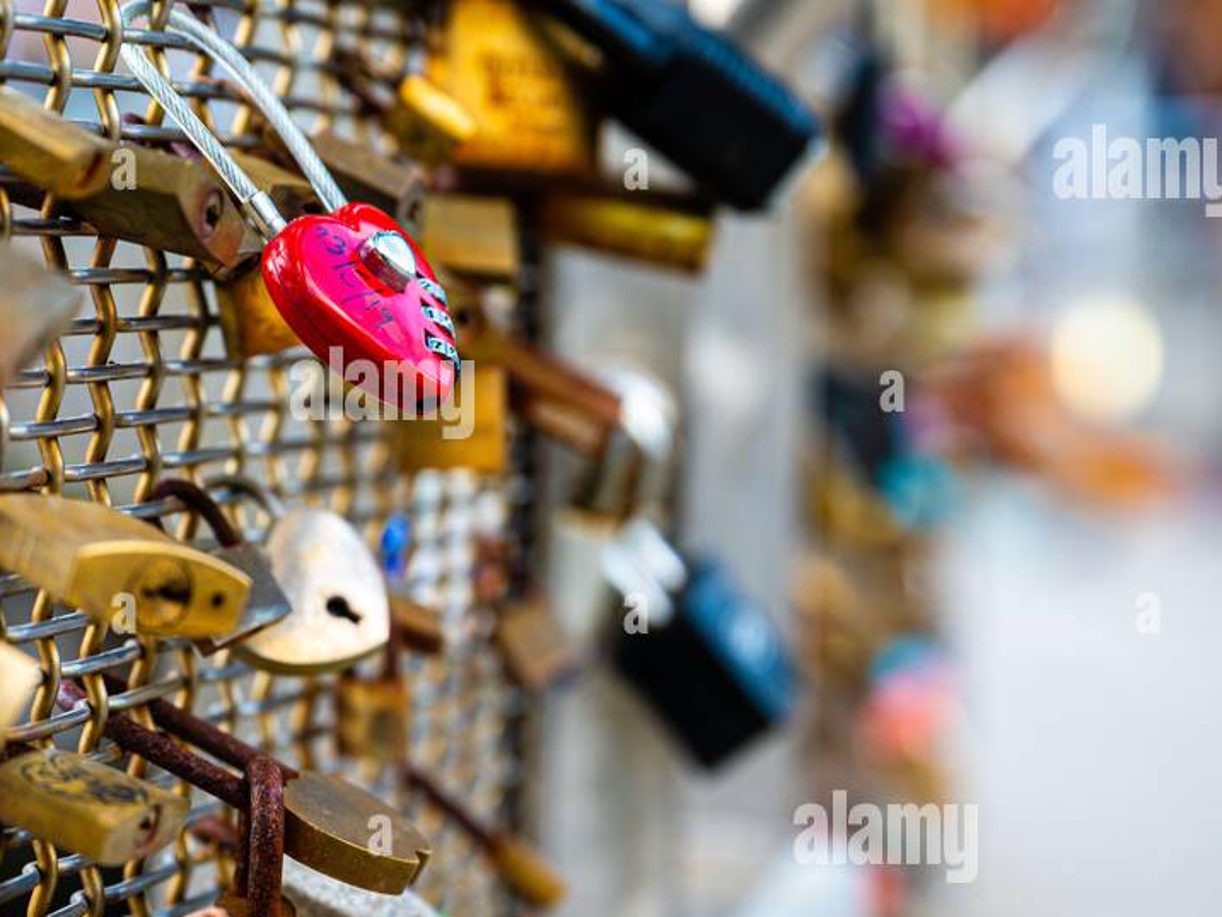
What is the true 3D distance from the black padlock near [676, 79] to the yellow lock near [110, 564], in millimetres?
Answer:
195 millimetres
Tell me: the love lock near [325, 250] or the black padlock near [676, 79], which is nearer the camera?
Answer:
the love lock
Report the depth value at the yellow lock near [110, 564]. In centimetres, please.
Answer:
40.6 centimetres
